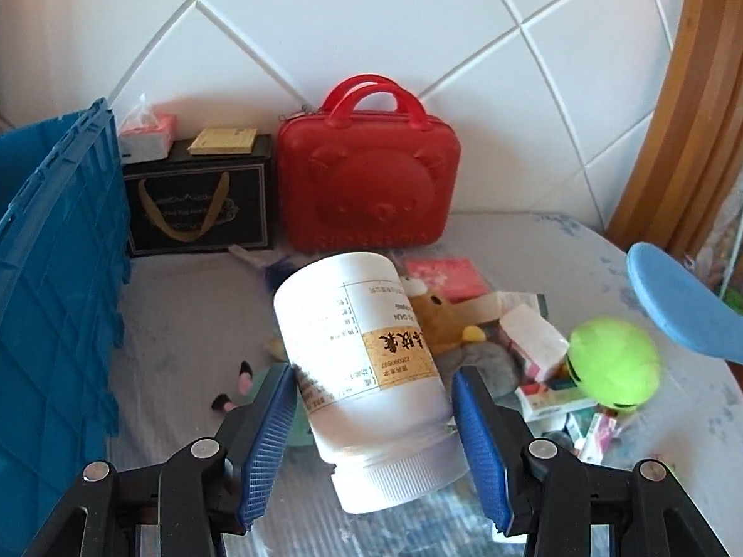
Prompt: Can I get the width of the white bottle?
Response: Approximately 41 mm

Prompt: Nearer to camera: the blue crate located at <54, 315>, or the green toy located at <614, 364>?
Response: The blue crate

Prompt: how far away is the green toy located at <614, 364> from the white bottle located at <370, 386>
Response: Approximately 385 mm

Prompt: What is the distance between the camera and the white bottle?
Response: Approximately 105 mm

